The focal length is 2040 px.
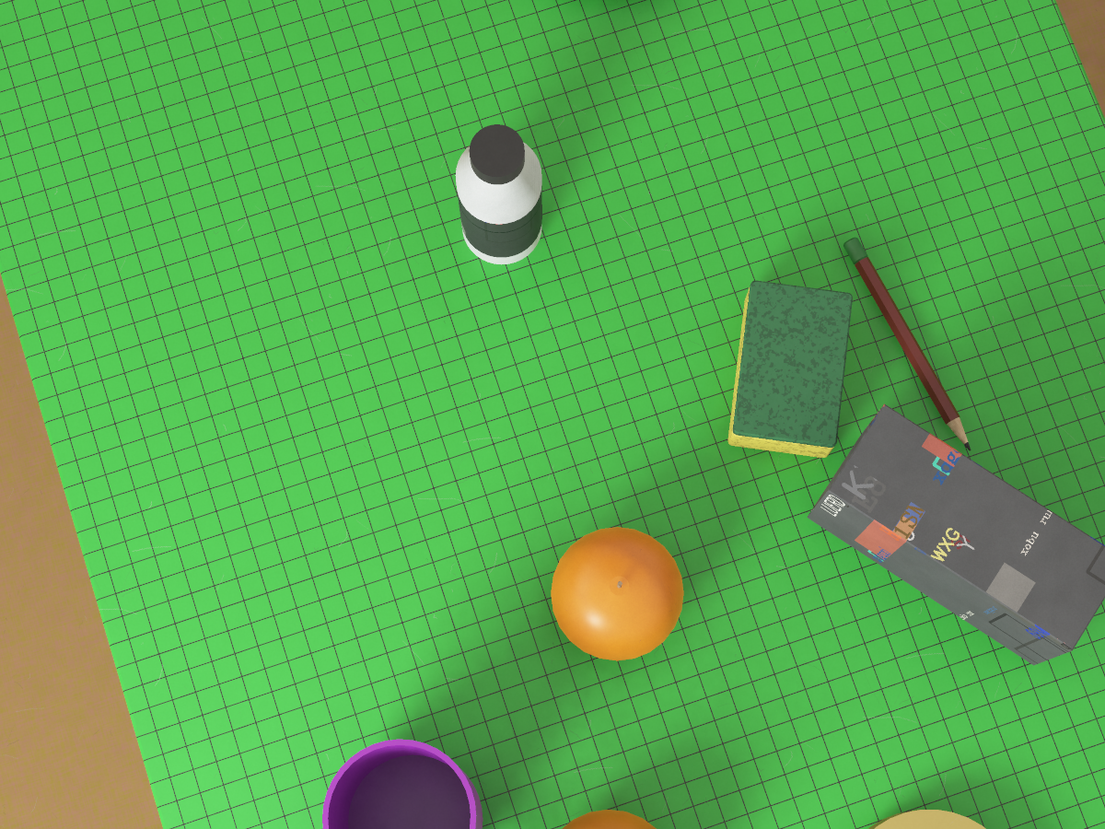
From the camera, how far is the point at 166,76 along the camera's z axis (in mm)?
1257

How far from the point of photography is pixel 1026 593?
110.1 cm

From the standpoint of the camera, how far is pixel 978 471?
3.658ft

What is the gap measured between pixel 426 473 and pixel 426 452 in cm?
1.3

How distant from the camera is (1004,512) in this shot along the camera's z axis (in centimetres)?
111.0

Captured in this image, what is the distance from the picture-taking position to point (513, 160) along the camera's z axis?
3.621 ft

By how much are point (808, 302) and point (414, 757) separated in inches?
13.65

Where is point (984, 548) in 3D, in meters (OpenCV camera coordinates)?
(0.234, 0.072, 1.106)

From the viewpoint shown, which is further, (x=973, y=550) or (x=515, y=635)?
(x=515, y=635)

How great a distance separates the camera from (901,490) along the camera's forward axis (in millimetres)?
1112

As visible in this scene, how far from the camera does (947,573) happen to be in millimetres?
1112

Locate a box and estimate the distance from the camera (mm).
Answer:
[965, 538], 1107 mm

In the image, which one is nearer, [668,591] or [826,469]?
[668,591]

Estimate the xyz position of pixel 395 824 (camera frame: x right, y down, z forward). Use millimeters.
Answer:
(-89, 233, 1159)

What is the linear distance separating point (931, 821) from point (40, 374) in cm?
57.9

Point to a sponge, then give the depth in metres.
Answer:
(790, 369), 1.181 metres

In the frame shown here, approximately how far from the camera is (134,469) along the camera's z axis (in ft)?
3.956

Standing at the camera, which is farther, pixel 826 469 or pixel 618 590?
pixel 826 469

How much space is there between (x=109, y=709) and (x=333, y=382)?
75.5cm
